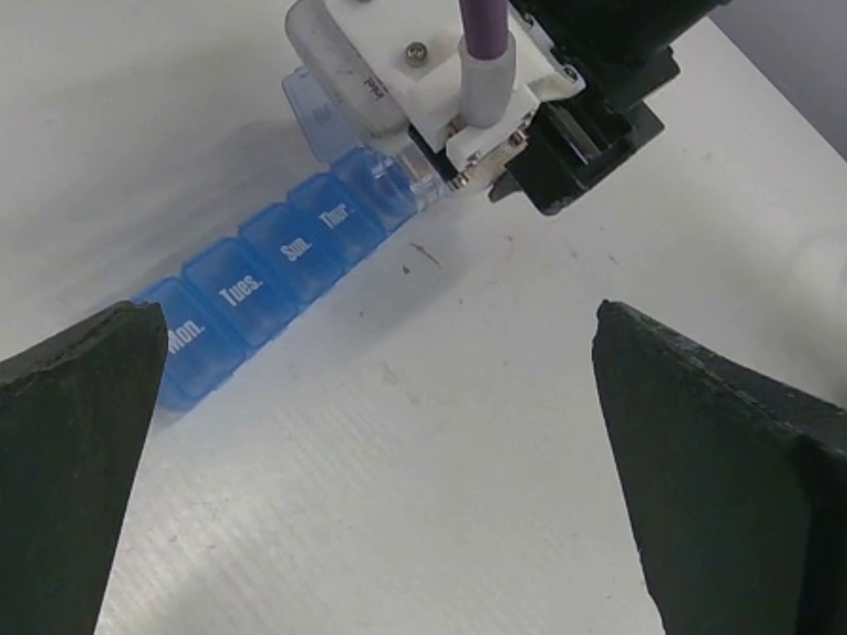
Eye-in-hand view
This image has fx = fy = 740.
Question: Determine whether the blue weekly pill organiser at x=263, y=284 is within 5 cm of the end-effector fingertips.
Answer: No

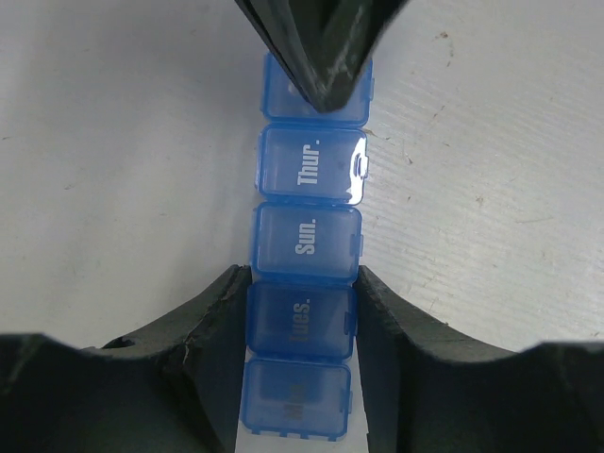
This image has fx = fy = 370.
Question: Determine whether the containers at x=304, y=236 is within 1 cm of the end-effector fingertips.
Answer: No

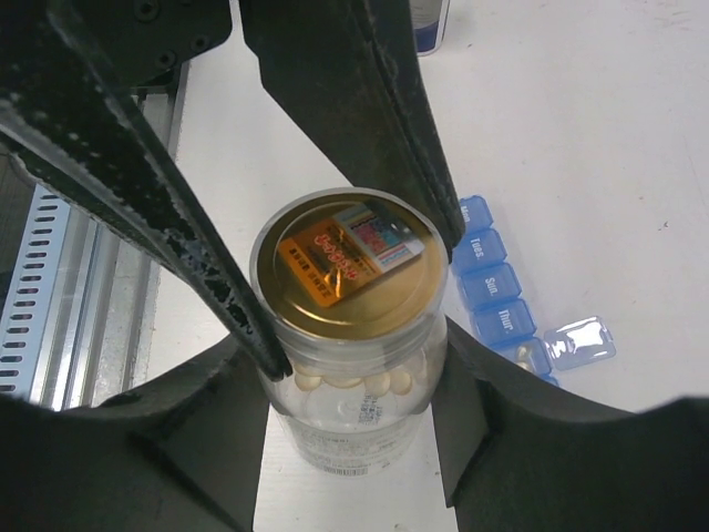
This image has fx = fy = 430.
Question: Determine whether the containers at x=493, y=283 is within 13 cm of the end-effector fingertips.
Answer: No

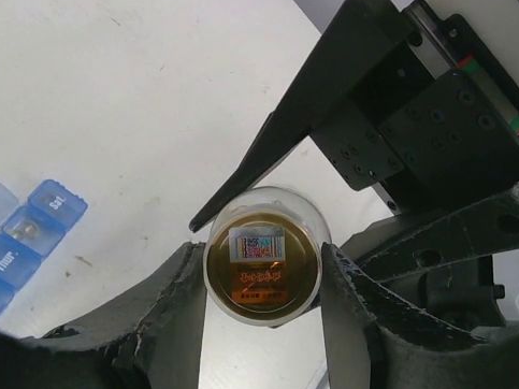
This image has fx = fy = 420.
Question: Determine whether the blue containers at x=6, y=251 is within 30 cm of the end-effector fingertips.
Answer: Yes

